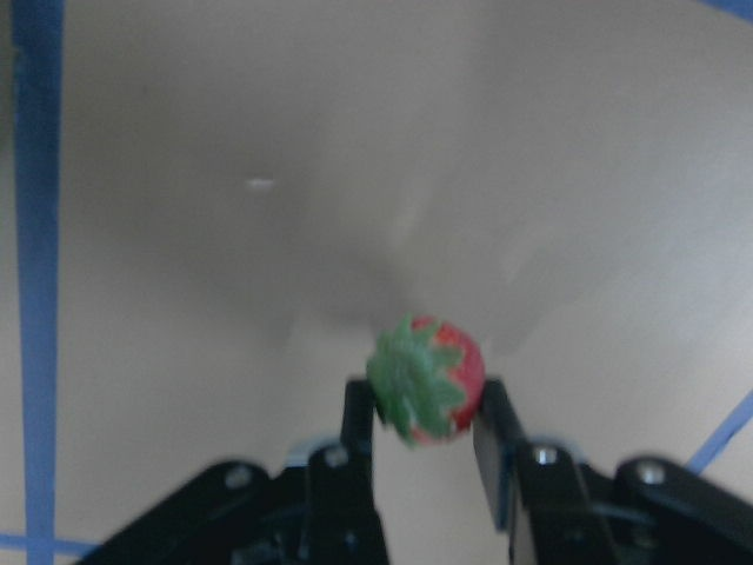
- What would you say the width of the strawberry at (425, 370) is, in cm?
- I'd put it at 2.9 centimeters.
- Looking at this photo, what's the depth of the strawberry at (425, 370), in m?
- About 0.137 meters.
